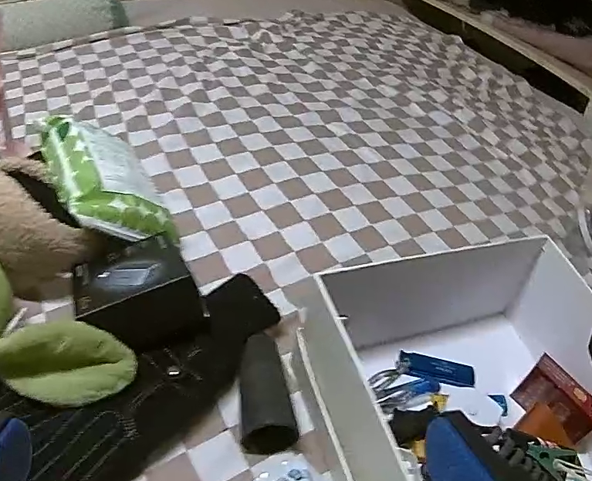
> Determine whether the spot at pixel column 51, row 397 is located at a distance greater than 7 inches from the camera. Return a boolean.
True
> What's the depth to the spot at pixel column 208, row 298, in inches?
17.0 inches.
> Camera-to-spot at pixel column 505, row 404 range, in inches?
16.1 inches.
